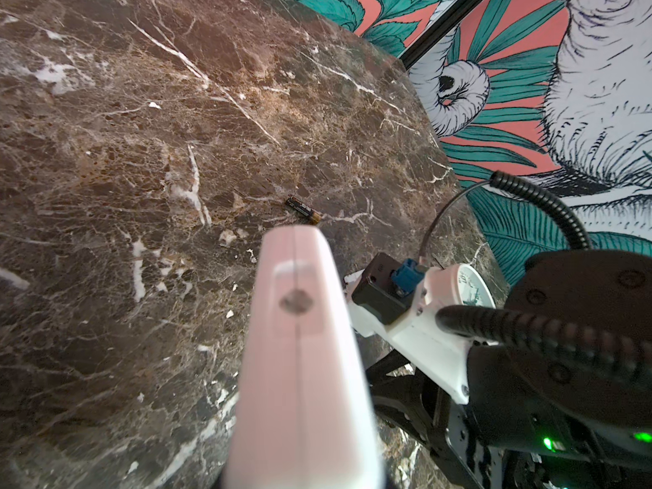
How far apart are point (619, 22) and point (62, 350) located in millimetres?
885

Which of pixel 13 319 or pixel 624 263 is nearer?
pixel 624 263

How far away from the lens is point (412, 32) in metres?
0.711

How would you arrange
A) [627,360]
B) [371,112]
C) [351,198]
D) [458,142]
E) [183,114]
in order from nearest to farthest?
[627,360] → [183,114] → [351,198] → [371,112] → [458,142]

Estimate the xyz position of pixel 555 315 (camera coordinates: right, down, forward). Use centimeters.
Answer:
(8.6, 2.5, 11.7)

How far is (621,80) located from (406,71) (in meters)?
0.426

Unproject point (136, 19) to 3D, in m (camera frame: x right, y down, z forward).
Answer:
(-0.176, -0.195, 0.238)

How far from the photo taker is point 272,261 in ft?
0.213

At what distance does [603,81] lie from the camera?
56.6 centimetres

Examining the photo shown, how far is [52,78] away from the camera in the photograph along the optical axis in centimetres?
17.7

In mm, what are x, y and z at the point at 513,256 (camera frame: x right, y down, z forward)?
(431, 24, 702)

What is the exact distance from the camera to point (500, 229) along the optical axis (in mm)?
711

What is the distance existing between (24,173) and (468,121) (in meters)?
0.814

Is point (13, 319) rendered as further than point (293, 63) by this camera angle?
No

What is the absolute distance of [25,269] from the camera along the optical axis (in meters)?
0.141

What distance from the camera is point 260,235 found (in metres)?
0.255

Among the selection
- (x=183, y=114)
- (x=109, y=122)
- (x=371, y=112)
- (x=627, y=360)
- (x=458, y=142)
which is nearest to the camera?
(x=627, y=360)

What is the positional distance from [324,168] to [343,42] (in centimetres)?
31.9

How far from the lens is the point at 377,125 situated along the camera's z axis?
50.3cm

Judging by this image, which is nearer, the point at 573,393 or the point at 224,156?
the point at 573,393

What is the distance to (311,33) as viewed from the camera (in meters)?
0.456

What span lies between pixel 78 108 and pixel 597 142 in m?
0.807

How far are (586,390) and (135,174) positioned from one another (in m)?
0.264
